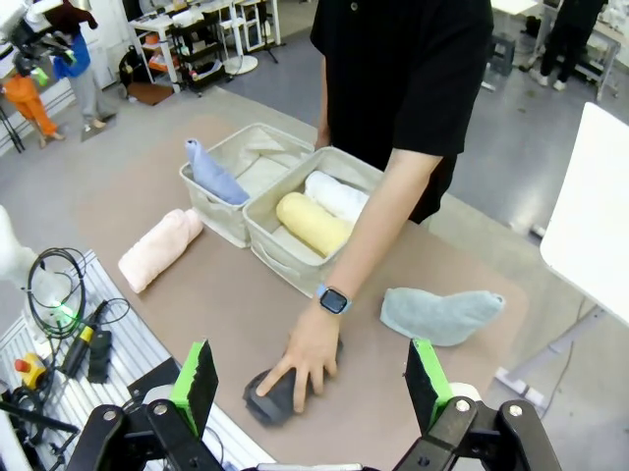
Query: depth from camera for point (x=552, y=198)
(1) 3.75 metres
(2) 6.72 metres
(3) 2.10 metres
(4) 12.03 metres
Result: 3
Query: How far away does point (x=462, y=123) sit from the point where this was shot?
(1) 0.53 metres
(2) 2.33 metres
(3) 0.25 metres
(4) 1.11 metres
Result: 1
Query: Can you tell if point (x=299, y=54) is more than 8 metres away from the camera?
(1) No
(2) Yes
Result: 1
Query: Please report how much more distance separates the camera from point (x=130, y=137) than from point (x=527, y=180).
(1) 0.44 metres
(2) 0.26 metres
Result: 1
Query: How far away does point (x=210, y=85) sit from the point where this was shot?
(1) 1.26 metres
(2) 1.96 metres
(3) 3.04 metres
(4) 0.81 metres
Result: 3
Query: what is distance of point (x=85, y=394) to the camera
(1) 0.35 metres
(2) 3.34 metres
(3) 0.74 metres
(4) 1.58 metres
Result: 3
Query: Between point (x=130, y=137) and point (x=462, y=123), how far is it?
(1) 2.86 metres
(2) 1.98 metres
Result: 1
